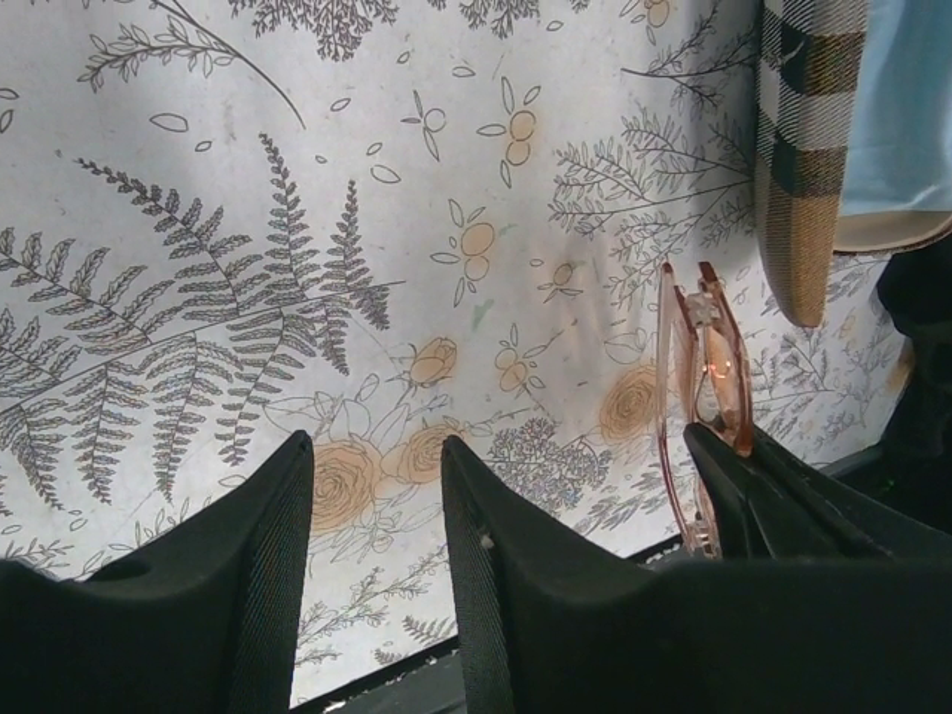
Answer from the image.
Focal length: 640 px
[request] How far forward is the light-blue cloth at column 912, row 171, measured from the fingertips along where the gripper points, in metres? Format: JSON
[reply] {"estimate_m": 0.135}
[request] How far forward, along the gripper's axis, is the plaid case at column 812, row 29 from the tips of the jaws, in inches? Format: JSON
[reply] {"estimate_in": 4.1}
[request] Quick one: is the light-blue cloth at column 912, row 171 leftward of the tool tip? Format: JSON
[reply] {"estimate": false}
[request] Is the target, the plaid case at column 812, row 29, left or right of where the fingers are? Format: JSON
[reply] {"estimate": "right"}
